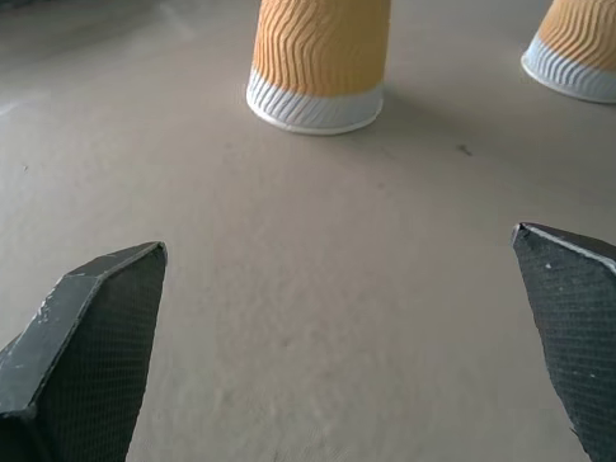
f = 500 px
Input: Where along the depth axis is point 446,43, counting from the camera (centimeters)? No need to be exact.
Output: 32
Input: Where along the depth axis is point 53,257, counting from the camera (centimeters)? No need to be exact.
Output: 17
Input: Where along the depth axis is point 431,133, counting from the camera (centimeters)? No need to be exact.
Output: 25
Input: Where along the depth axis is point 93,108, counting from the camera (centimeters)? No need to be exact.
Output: 24
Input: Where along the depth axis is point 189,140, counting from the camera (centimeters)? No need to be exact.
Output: 23
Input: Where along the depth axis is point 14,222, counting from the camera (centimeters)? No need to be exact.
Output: 18
